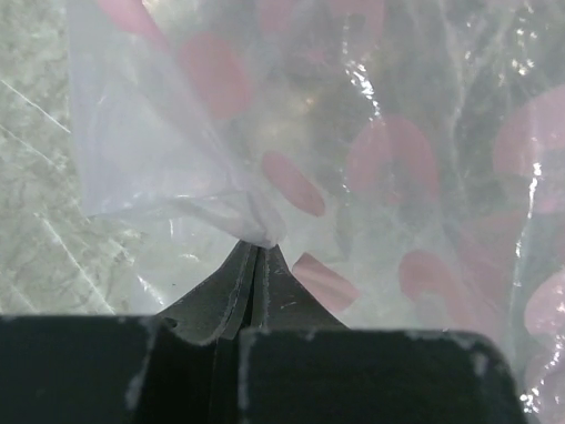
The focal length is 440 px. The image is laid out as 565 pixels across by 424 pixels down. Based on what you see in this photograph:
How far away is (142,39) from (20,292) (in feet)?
0.633

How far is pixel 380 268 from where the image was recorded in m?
0.273

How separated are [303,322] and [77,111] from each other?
18.3 cm

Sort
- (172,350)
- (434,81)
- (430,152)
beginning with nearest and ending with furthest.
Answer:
(172,350) → (434,81) → (430,152)

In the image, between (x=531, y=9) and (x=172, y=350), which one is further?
(x=531, y=9)

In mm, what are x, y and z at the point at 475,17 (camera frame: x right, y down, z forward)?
(86, -86, 188)

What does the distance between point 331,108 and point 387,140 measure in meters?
0.035

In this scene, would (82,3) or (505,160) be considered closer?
(82,3)

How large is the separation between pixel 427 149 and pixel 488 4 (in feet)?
0.236

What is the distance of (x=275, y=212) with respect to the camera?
24.6 cm

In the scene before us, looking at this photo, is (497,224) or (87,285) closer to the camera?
(497,224)

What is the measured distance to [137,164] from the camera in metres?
0.226

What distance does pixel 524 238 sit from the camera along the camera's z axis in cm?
25.8

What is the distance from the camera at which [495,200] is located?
0.802ft

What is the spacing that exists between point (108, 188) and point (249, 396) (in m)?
0.225

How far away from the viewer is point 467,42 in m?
0.194

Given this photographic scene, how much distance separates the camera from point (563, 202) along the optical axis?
0.244m

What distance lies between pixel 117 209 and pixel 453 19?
19.6cm

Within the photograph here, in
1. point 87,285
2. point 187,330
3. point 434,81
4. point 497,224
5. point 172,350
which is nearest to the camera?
point 172,350

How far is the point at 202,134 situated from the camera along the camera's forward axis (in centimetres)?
21.7

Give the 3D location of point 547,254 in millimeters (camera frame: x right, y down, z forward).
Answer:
(161, 26, 265)

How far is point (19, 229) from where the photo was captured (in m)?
0.254

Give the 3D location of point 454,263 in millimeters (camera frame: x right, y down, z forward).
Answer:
(107, 32, 272)
